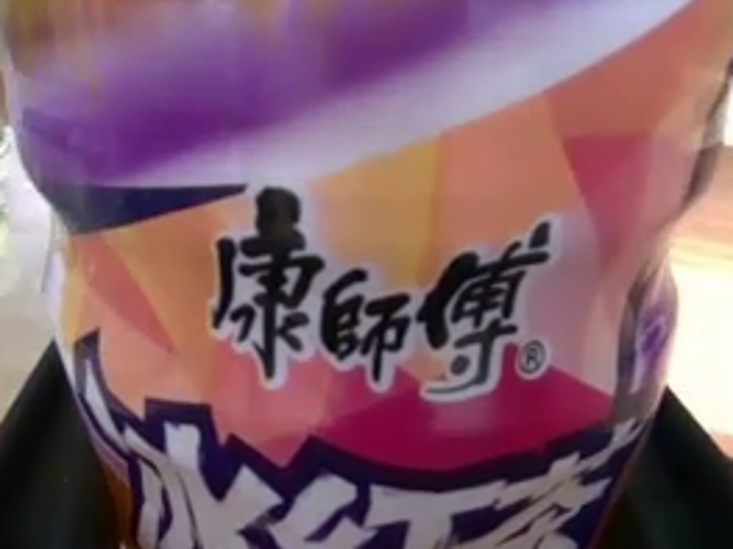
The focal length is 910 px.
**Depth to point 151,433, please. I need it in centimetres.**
7.8 cm

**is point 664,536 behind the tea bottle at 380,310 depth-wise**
yes

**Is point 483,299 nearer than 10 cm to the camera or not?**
yes

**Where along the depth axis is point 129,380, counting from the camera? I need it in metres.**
0.077 m

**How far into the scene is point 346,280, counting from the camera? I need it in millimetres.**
67 mm

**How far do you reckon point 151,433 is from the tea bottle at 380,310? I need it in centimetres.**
2.5 cm

